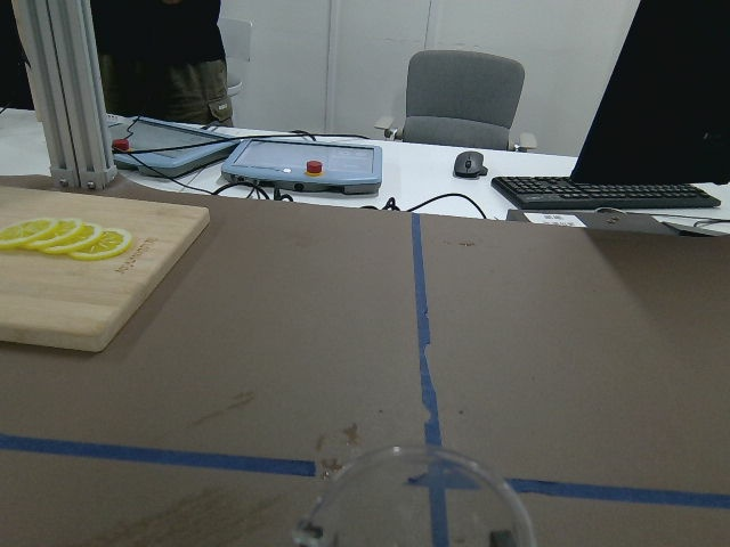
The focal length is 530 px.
Pixel (x=314, y=103) lies at roughly 8 ft from the camera.
A string stretched from pixel (x=306, y=277) to pixel (x=429, y=91) would measure 6 ft.
The distance between the lens and pixel (x=517, y=42) is 8 ft.
Of pixel (x=388, y=98) and pixel (x=306, y=277), the lower depth value goes to pixel (x=306, y=277).
Pixel (x=429, y=91) lies at roughly 7 ft from the camera.
